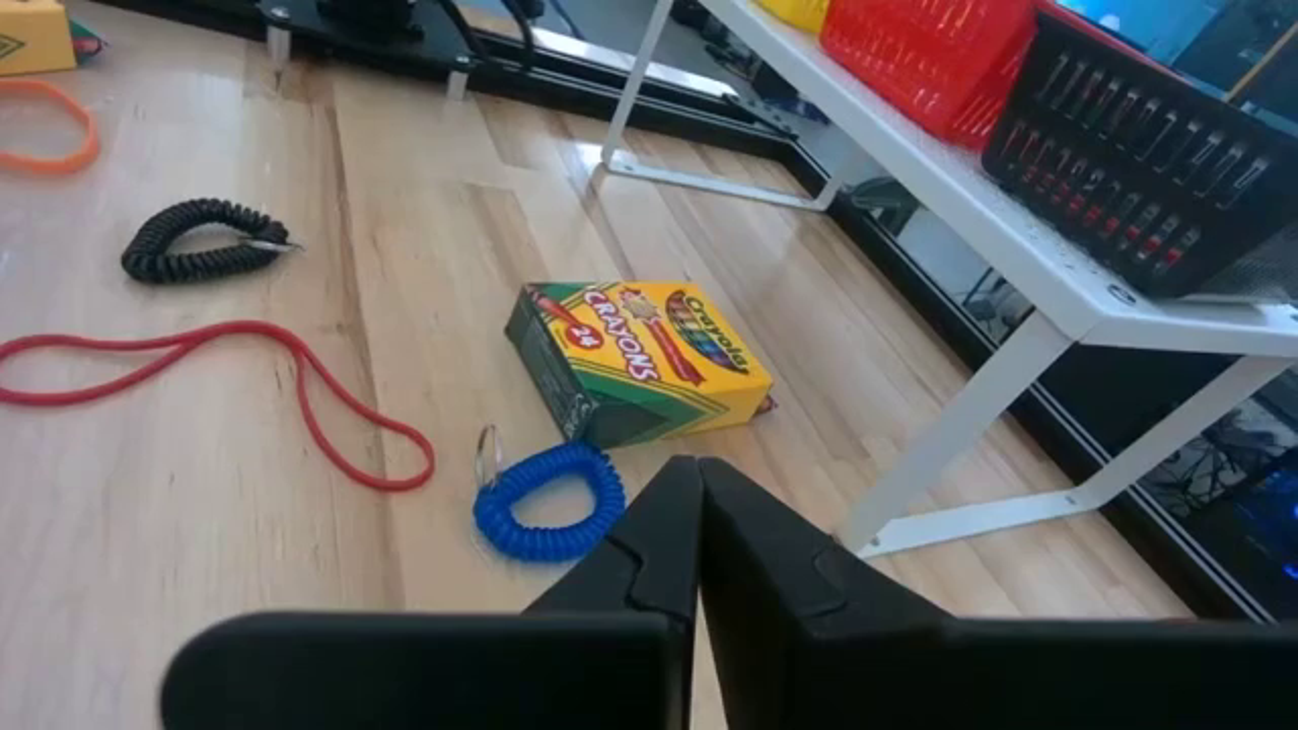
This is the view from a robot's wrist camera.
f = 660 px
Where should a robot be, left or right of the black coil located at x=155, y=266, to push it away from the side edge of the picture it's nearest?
Left
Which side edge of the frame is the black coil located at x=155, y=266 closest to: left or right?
Left
